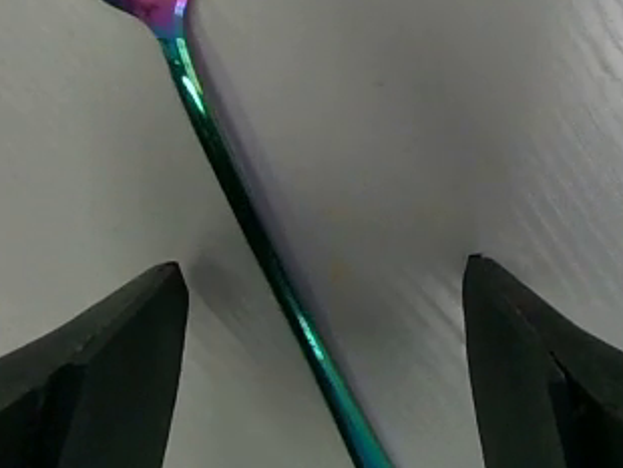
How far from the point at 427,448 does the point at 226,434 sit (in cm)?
4.3

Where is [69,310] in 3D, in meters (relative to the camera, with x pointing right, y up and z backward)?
(-0.049, -0.015, -0.167)

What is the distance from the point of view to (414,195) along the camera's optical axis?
0.471 feet

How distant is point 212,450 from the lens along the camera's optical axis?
17.7 centimetres

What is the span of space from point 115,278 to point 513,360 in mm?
87

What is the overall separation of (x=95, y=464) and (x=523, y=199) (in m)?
0.083

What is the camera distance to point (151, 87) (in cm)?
14.2

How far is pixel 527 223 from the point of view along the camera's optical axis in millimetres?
143

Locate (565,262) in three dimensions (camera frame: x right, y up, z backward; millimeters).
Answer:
(47, -5, -145)

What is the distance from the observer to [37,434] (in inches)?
3.28

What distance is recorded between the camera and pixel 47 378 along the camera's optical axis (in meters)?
0.092

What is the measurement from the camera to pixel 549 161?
13.7 centimetres

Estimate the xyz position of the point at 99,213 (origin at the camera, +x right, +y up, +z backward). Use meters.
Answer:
(-0.041, 0.004, -0.155)

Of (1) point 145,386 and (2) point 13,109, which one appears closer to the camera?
(1) point 145,386

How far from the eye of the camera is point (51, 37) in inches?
5.54

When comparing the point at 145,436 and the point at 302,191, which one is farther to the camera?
the point at 302,191

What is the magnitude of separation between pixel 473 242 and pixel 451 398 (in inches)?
1.40

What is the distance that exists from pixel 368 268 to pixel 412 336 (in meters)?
0.017

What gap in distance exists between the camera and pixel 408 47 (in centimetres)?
13.2

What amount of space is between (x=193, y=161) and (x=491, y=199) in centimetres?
5.5
